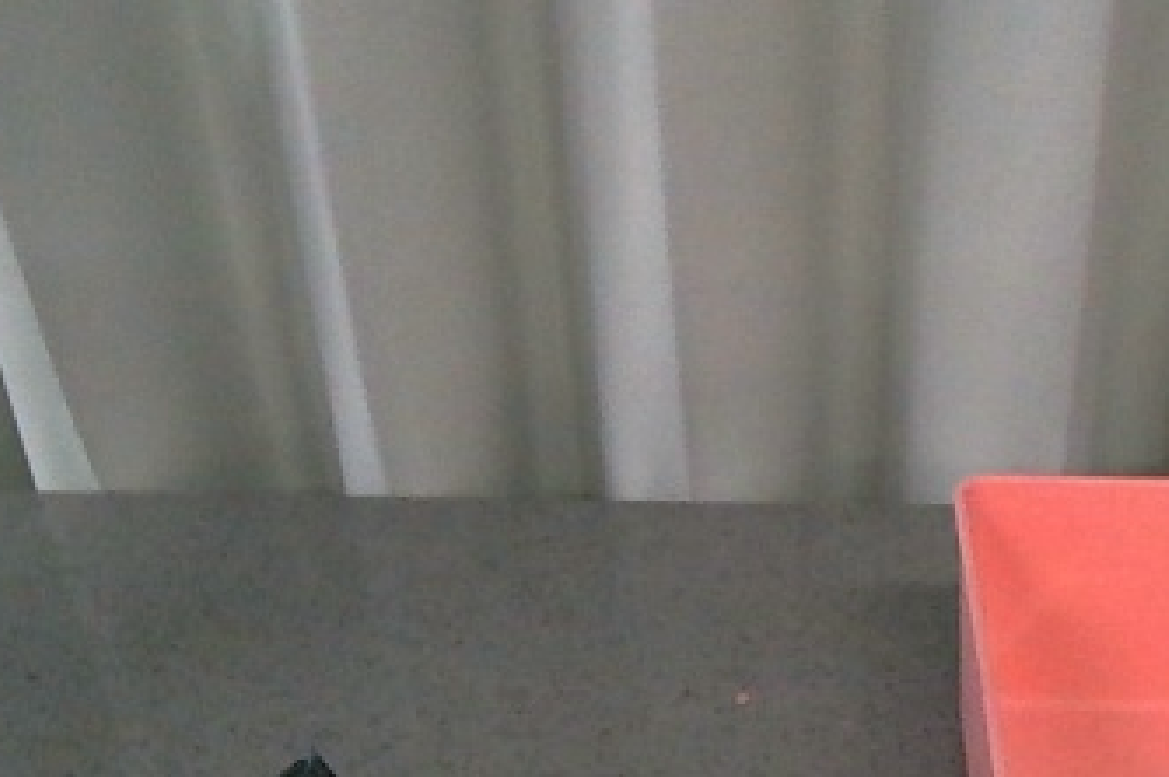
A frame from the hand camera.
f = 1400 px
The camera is 363 mm above the tabletop.
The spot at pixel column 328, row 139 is 190 mm above the tabletop.
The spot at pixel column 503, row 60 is 213 mm above the tabletop.
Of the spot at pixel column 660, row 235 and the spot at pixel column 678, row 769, the spot at pixel column 660, row 235 is higher.
